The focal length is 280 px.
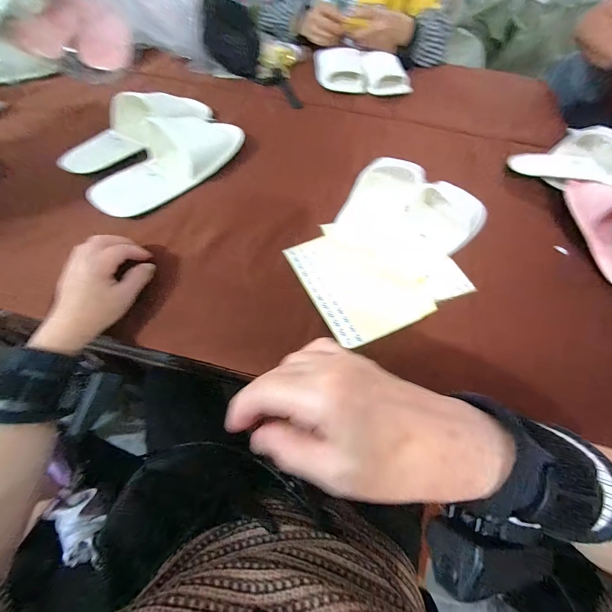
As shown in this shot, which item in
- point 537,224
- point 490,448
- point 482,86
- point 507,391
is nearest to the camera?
point 490,448

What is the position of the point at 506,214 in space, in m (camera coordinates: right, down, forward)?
(0.363, -0.166, 0.511)

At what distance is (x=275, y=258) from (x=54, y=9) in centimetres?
73.8

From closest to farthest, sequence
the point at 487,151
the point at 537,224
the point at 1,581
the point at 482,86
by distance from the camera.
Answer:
the point at 1,581, the point at 537,224, the point at 487,151, the point at 482,86

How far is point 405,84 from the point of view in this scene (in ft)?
2.174

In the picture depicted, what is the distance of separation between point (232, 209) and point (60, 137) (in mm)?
403

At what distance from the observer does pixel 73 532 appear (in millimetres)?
449

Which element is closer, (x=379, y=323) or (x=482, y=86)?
(x=379, y=323)

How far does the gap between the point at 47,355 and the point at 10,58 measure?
0.689m

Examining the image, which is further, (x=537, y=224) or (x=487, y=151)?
(x=487, y=151)

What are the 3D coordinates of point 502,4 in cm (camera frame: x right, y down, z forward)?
(99.7, -153.1, 143.5)

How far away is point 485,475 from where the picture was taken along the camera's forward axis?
0.131 m

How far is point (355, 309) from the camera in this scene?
35.1cm

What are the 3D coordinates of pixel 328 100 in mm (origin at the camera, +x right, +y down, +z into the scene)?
(52, -471, 646)

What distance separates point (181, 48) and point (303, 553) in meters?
0.963

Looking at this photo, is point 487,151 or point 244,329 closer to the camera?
point 244,329

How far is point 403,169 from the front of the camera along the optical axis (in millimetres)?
431

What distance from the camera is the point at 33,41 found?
572mm

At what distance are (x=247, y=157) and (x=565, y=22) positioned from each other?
1.868 meters

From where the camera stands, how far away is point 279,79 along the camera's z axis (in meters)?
0.676

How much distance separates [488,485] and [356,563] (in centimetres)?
23.1

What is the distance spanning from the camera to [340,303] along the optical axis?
0.355 m

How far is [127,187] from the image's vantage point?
41.4cm
